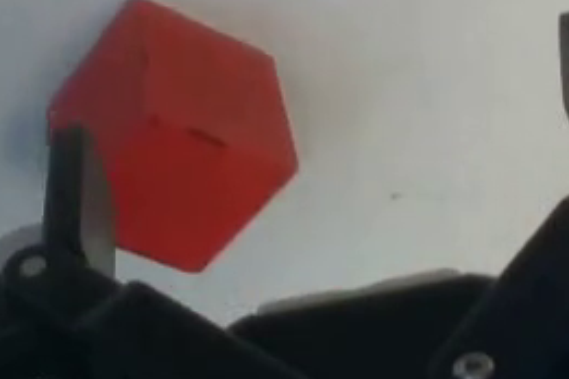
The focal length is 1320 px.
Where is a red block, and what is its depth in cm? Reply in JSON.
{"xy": [177, 99], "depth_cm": 34.2}
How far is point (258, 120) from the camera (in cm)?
35.6
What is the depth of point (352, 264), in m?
0.46
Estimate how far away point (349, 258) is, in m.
0.46
